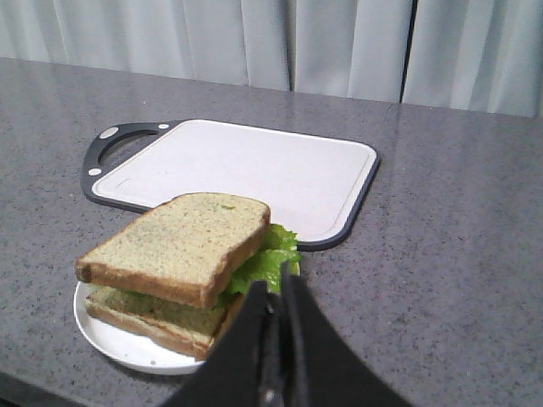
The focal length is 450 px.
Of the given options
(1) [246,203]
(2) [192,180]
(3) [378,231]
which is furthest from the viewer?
(2) [192,180]

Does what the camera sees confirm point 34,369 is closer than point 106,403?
No

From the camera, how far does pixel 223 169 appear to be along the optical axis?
57.4 centimetres

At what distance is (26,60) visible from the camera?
1.04m

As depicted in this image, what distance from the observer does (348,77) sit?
79.8cm

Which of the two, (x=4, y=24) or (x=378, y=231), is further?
(x=4, y=24)

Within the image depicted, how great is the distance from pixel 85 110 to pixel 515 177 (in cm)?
65.8

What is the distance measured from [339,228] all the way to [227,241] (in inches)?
6.03

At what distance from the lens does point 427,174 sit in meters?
0.56

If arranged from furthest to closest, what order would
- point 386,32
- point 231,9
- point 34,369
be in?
point 231,9 > point 386,32 > point 34,369

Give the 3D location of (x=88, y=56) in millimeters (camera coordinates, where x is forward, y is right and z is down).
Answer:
(973, -393, -315)

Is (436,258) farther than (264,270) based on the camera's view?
Yes

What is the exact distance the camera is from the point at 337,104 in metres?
0.78

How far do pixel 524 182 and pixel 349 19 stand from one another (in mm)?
386

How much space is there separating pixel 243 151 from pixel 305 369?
551mm

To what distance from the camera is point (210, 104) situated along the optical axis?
788 mm

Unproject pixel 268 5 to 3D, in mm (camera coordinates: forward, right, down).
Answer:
(765, -5, -336)

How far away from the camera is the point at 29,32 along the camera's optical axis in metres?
1.00

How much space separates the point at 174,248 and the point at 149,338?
7.1 cm

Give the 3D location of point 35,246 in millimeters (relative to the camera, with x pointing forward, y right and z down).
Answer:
(459, -236, 43)

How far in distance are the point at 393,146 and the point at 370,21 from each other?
0.23 m

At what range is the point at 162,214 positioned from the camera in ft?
1.31

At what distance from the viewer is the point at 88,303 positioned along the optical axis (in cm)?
36.1
